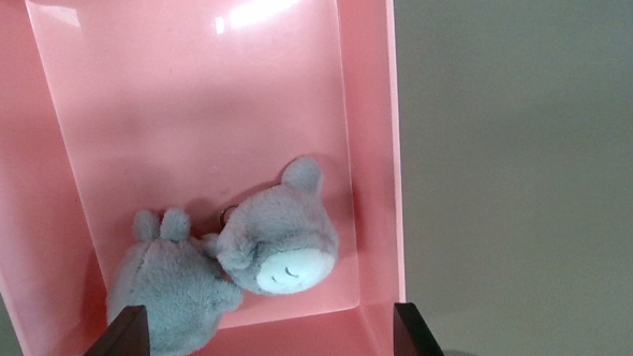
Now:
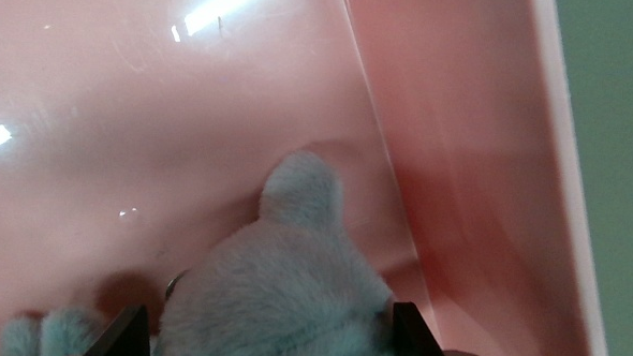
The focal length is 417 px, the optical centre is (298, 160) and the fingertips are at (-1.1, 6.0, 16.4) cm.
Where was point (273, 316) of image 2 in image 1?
[286, 222]
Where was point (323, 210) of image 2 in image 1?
[312, 186]
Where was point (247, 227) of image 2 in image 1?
[276, 186]
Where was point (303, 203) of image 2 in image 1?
[303, 181]
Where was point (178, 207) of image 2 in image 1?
[239, 171]
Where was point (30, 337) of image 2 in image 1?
[153, 219]
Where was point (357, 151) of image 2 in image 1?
[335, 163]
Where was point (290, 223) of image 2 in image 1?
[296, 188]
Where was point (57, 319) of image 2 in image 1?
[173, 212]
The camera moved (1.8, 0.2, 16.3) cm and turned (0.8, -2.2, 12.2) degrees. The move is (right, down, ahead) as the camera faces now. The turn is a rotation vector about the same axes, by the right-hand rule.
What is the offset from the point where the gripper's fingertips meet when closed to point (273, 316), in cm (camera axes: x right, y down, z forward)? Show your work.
In image 1: (286, 222)
Lens distortion: small
Without the rotation = (286, 222) rotated by (-0.8, 2.2, -12.2) degrees = (316, 227)
Parallax in y = 227 - 316 = -89 px
Pixels from centre = 227 - 160 = 67 px
Depth = (focal length * move down - pixels from centre * move ahead) / parallax = (417 * 0.2 - 67 * 16.3) / (-89) = (83.4 - 1092.1) / (-89) = -1008.7 / (-89) = 11.3 cm
Right of the camera = (x - centre x) * depth / focal length = (273 - 298) * 11.3 / 417 = -0.7 cm
Down from the camera = (y - centre y) * depth / focal length = (316 - 160) * 11.3 / 417 = 4.2 cm
From the fingertips = (right, down, depth) - fingertips = (-0.7, 4.2, 11.3) - (-1.1, 6.0, 16.4) = (0.4, -1.8, -5.1) cm
Would the fingertips close on that exact spot? no
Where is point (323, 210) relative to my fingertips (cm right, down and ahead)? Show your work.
In image 1: (312, 186)
Lens distortion: small, but there's too little parallax to triangulate reliably
Depth by eye ~ 15.6 cm
Right of the camera = (x - centre x) * depth / focal length = (323 - 298) * 15.6 / 417 = 0.9 cm
Down from the camera = (y - centre y) * depth / focal length = (210 - 160) * 15.6 / 417 = 1.9 cm
From the fingertips = (right, down, depth) - fingertips = (0.9, 1.9, 15.6) - (-1.1, 6.0, 16.4) = (2.0, -4.1, -0.8) cm
Would the fingertips close on that exact spot? no
